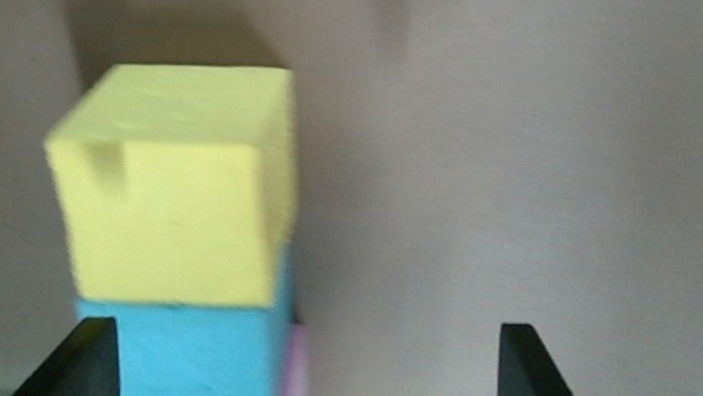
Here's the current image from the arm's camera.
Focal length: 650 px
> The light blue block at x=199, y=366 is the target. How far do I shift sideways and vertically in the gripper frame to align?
4.1 centimeters to the left; 2.8 centimeters down
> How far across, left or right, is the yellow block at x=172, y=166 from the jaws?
4.0 centimeters to the left
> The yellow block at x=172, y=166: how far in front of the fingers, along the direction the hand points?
2.2 centimeters
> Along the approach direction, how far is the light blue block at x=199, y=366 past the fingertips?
5.0 centimeters
